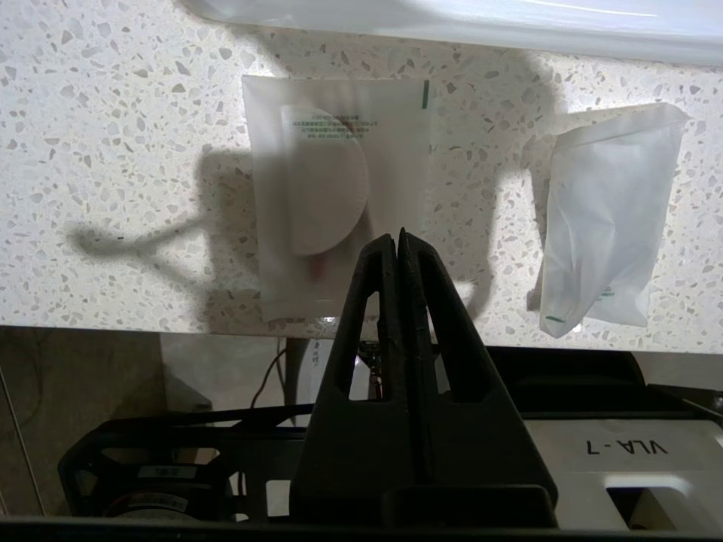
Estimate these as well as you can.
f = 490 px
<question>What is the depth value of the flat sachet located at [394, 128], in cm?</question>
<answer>Approx. 17.6 centimetres</answer>
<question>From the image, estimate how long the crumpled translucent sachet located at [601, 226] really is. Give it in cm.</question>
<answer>Approx. 8.2 centimetres</answer>
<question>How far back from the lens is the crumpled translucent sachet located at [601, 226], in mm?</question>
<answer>Approx. 179 millimetres</answer>
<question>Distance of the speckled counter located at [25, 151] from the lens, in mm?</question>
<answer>Approx. 182 millimetres</answer>
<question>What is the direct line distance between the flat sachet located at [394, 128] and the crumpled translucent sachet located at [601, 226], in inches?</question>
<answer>Approx. 3.3 inches</answer>
